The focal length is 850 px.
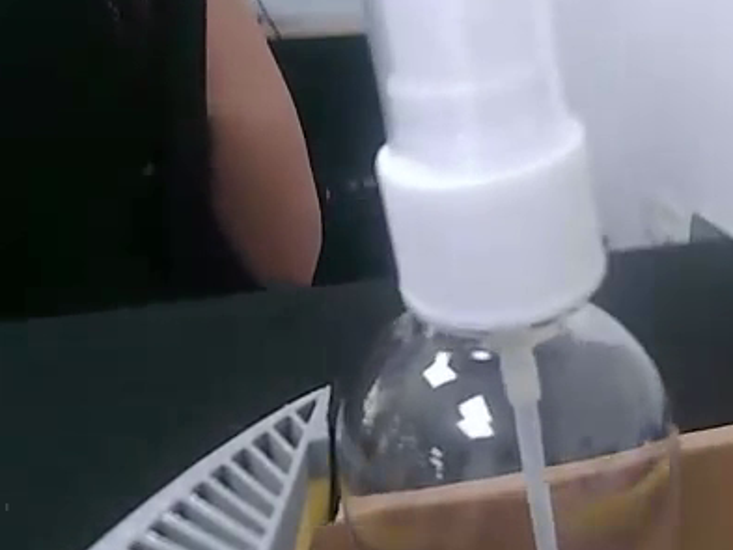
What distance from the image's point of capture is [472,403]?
0.346ft

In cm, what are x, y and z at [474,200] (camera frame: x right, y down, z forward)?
(1.2, -0.8, 9.5)

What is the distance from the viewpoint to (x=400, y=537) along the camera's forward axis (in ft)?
0.366

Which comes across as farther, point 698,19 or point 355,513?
point 698,19

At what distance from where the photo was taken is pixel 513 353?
10.3cm

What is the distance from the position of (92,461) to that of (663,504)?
0.197 meters

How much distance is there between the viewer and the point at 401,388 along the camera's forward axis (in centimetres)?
11.1

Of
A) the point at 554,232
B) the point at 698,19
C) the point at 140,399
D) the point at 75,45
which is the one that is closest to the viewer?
the point at 554,232

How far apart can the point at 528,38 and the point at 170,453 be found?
0.679 ft

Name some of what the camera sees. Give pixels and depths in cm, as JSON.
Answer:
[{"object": "bottle", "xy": [493, 407], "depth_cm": 10.5}]

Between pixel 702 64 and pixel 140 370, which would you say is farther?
pixel 702 64

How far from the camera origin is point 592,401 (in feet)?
0.347

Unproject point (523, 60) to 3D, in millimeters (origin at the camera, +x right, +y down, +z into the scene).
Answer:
(17, -23, 91)

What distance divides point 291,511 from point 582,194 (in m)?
0.053

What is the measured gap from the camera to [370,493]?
11.3 centimetres

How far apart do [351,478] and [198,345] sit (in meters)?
0.217

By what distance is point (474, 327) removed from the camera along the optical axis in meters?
0.101

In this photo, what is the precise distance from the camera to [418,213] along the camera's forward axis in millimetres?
98
